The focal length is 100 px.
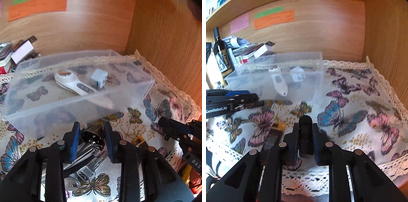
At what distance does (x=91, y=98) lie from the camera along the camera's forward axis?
0.113 m

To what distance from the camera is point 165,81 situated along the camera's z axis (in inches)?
12.51

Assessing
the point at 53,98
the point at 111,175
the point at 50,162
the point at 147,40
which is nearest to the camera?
the point at 50,162

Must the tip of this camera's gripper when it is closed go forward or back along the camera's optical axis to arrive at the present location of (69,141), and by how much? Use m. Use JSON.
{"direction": "back", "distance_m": 0.049}

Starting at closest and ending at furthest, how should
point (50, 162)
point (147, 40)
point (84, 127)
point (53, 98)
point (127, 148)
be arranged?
point (50, 162) < point (127, 148) < point (84, 127) < point (53, 98) < point (147, 40)

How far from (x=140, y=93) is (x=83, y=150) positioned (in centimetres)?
14.9

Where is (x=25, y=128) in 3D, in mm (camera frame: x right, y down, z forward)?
(-98, 36, 94)

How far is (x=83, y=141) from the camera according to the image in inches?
5.18

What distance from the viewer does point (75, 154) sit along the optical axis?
0.256 feet

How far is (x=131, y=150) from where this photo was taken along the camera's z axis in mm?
70

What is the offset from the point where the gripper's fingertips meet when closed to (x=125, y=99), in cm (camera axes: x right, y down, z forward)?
(5.5, -3.7, 3.6)

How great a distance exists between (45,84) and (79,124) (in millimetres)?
166

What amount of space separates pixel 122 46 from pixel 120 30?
0.090 metres

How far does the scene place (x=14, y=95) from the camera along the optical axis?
15.9 centimetres

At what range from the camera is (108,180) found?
103 mm

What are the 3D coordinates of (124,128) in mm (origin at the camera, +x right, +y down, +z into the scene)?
(45, 50, 172)

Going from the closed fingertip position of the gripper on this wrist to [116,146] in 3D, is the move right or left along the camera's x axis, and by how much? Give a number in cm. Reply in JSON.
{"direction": "right", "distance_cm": 2.6}

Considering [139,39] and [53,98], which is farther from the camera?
[139,39]

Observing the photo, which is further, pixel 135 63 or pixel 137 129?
pixel 135 63

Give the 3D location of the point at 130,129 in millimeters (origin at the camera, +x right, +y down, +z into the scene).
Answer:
(58, 54, 173)

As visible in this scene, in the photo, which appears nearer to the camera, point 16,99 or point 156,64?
point 16,99

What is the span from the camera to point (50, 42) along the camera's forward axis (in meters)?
0.258

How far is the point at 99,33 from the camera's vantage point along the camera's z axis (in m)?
0.327

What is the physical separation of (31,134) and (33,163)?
0.086 m

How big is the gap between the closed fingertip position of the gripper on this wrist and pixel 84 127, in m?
0.033

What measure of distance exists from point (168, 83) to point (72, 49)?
40.5 cm

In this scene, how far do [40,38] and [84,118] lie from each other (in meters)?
0.312
